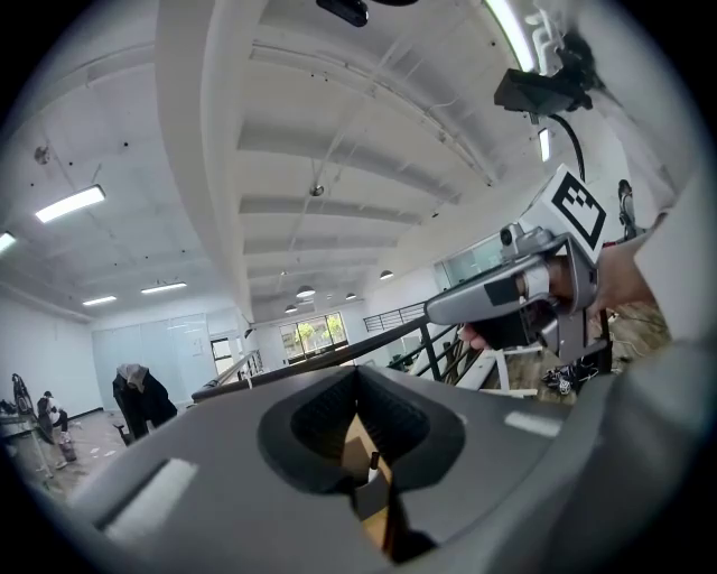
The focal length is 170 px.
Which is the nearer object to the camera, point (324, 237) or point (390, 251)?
point (324, 237)

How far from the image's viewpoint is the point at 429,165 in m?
2.831

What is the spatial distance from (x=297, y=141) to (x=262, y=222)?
192.3 cm

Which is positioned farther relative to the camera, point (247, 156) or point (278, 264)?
point (278, 264)

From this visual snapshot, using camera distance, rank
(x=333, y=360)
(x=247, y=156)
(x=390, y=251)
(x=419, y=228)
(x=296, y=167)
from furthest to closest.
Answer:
(x=390, y=251) > (x=419, y=228) > (x=296, y=167) > (x=247, y=156) > (x=333, y=360)

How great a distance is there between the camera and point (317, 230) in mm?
4069

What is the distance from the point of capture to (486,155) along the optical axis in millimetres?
2402

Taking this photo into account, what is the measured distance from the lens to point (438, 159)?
2.691m

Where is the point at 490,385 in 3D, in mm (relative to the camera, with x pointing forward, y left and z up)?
(1282, -1337, -988)

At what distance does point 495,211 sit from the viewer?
3591 mm

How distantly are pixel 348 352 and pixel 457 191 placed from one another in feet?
16.608

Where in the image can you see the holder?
(373, 496)

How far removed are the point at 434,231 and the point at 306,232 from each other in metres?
3.819

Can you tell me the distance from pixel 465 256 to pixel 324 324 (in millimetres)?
5644

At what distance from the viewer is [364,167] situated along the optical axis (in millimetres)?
2434

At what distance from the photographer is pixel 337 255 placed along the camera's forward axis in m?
5.418

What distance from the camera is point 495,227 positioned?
145.86 inches

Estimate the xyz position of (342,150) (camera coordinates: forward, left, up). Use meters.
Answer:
(2.158, 0.208, 2.055)
